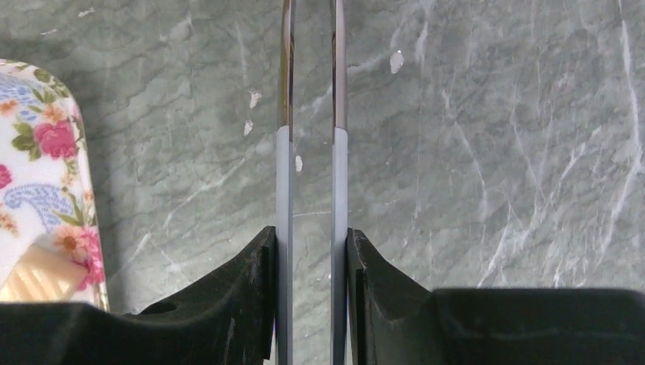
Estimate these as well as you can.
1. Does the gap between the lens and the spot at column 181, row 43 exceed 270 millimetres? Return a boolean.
False
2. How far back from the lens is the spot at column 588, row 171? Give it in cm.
~24.9 centimetres.
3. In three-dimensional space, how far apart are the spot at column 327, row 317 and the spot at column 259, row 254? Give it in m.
~0.121 metres.
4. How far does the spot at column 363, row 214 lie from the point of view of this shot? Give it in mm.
~216 millimetres.
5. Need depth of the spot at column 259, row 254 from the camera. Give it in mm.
~118 millimetres.
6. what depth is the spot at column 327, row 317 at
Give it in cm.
~22.2 centimetres.
